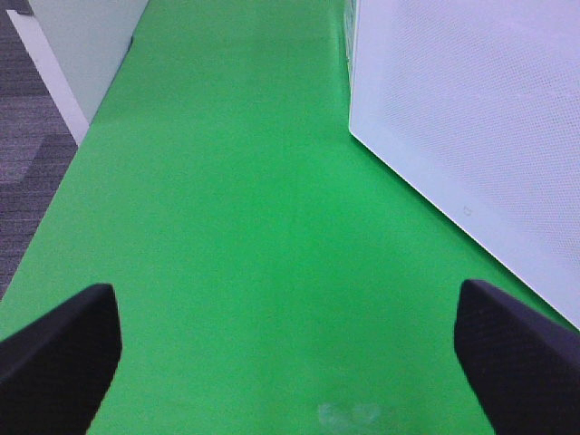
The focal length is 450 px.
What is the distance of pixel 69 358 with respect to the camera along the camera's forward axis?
0.10 meters

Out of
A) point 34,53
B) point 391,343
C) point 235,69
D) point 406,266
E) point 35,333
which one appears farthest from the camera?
point 235,69

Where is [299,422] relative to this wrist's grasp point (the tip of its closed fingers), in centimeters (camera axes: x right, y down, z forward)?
(0.8, 13.3, 20.9)

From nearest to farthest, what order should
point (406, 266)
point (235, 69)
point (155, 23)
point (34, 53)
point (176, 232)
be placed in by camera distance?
1. point (406, 266)
2. point (176, 232)
3. point (34, 53)
4. point (235, 69)
5. point (155, 23)

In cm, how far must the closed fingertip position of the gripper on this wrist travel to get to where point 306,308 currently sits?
27.6

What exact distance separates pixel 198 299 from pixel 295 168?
0.18 metres

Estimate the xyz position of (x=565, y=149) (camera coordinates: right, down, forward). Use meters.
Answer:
(0.183, -0.032, 0.298)

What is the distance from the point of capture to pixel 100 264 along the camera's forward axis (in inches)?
16.95

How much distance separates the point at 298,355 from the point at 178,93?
39.3 centimetres

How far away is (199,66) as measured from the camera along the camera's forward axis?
0.64 m

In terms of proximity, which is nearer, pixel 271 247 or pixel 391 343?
pixel 391 343

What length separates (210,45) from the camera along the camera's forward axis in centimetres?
68.0

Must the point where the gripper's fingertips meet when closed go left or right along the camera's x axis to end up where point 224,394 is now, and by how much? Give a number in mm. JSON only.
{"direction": "left", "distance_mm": 49}

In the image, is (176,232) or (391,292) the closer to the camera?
(391,292)

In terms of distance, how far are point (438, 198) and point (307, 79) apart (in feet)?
0.88

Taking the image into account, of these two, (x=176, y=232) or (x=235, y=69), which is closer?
(x=176, y=232)

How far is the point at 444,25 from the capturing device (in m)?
0.34

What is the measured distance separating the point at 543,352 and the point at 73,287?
414 millimetres

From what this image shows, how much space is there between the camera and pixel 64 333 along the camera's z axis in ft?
0.31

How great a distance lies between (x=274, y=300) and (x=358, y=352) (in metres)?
0.08

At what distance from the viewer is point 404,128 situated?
1.413 ft

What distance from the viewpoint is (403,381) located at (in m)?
0.34

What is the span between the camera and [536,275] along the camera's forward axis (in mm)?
371

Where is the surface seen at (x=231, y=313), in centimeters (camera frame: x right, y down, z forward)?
(-4.9, 10.0, 39.0)

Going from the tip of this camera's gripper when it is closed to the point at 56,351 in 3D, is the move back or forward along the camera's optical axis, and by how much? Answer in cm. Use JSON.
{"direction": "back", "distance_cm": 3.0}

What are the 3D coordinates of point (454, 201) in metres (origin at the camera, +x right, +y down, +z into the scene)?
(0.154, 0.004, 0.417)

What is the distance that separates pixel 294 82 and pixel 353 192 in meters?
0.21
